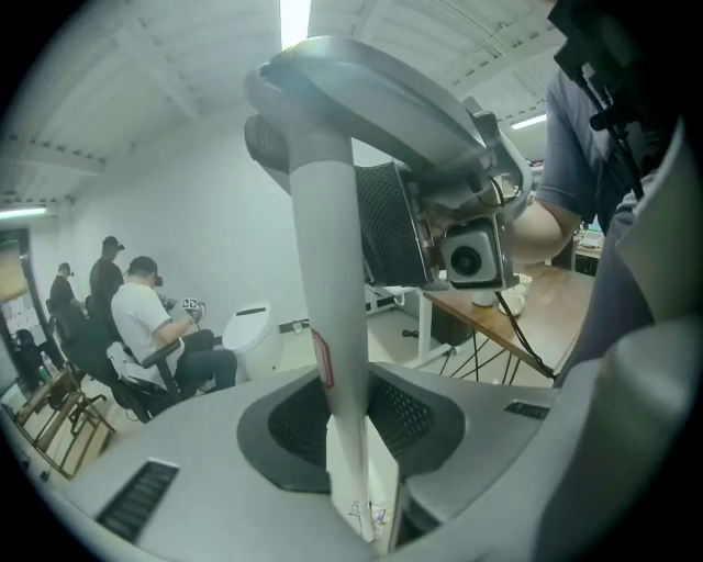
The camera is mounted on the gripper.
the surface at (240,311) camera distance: 140 cm
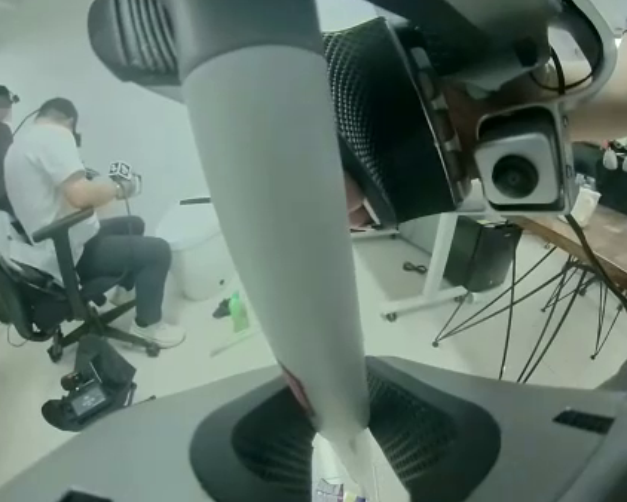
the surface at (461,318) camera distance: 106 cm
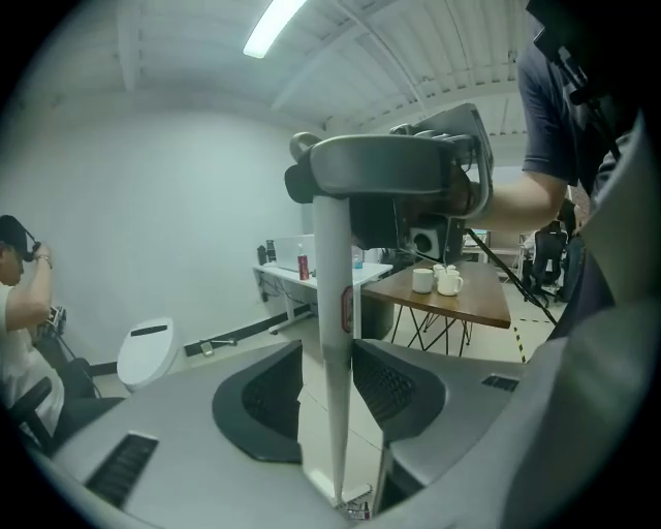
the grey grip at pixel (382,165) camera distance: 8 cm
